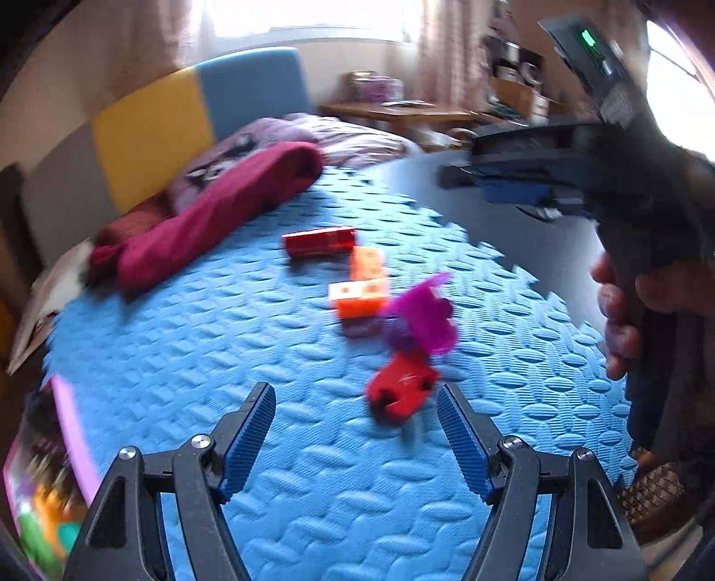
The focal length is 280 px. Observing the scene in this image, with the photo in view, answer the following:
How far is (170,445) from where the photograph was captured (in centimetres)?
14.4

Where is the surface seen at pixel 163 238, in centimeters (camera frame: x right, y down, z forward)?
(-23.0, -8.8, 26.1)

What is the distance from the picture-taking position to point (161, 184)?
63.3 centimetres

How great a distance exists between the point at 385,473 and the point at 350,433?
3.3cm

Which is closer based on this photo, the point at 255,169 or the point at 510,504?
the point at 510,504

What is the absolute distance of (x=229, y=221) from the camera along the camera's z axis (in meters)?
0.290

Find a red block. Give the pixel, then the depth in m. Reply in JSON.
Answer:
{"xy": [400, 393], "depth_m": 0.152}

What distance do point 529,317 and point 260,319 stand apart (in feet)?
0.746

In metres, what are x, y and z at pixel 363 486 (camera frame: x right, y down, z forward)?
(0.005, 0.098, 0.132)

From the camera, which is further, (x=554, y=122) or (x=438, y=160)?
(x=438, y=160)

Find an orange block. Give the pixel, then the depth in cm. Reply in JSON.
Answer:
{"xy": [362, 286], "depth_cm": 20.2}

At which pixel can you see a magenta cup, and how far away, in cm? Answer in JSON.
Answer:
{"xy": [425, 313], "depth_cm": 17.3}

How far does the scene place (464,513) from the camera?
11.6cm

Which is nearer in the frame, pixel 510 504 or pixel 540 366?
pixel 510 504

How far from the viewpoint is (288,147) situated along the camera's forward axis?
0.959 feet

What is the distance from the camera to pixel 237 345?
199 mm

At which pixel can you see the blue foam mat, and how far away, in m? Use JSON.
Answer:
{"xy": [201, 340], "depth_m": 0.203}

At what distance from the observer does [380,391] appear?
0.507ft

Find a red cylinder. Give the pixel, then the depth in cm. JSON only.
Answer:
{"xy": [320, 242], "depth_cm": 24.3}

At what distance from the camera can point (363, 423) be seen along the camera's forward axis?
158mm

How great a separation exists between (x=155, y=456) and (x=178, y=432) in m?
0.114

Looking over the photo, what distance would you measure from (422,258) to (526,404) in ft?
0.531
